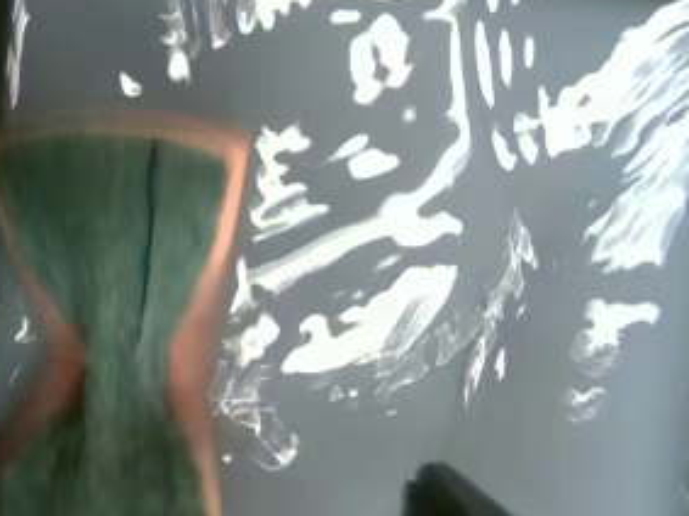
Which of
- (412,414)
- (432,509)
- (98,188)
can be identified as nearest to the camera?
(432,509)

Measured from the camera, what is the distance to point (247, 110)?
172 millimetres

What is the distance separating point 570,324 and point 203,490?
9.3 centimetres

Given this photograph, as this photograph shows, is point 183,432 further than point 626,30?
No

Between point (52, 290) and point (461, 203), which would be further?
point (461, 203)

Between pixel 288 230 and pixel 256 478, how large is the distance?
0.188 ft

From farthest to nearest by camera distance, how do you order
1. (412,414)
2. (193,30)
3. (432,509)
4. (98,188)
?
(412,414) → (193,30) → (98,188) → (432,509)

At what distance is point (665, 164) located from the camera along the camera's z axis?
0.20 m

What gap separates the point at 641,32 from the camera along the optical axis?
191 millimetres

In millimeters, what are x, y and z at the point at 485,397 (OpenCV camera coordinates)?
(32, 32, 193)

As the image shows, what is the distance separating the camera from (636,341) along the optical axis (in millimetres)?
200

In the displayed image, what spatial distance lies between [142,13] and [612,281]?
0.12 m

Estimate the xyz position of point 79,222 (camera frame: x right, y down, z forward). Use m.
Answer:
(-0.050, -0.007, 0.143)

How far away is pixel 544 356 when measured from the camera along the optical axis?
0.20 m

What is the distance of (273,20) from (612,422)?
12.3cm

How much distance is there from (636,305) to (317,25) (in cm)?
9.9

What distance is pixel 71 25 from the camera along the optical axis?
161 mm

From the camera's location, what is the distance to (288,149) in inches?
6.92

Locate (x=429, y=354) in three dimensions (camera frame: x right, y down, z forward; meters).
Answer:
(0.019, 0.022, 0.189)

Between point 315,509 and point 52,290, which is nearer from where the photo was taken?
point 52,290

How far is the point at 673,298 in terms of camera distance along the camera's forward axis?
0.659 feet

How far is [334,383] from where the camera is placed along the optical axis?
0.18m

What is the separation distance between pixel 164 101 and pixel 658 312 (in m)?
0.12
